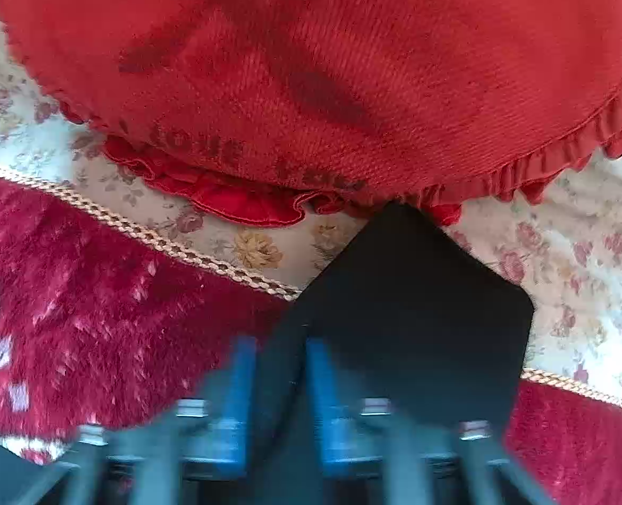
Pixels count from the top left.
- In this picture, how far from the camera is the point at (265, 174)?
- 16 cm.
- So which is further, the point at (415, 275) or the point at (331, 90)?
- The point at (415, 275).
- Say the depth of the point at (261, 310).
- 13 cm.
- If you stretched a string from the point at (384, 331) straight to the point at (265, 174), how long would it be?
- 9 cm.
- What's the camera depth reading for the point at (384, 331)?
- 13 cm.
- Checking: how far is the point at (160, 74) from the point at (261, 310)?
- 11 cm.
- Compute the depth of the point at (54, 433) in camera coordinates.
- 9 cm.
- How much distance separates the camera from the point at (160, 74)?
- 11 cm.
